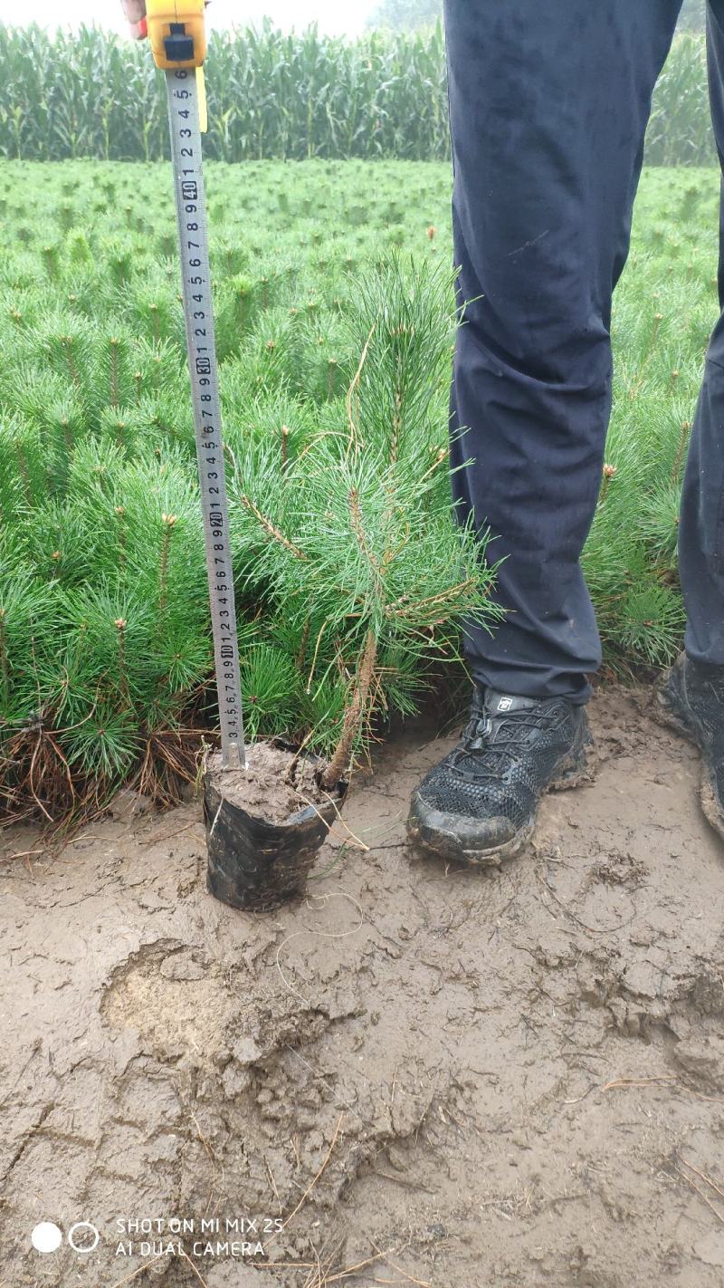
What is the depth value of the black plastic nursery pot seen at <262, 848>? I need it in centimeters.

Depth: 82.8 cm.

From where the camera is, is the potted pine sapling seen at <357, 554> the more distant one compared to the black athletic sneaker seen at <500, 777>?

No.

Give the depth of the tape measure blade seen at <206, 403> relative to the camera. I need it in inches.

Somewhere near 28.5 in.

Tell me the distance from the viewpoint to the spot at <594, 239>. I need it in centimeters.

Depth: 87.2 cm.

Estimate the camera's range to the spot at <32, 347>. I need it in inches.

About 54.9 in from the camera.

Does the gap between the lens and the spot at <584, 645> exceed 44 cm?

Yes.

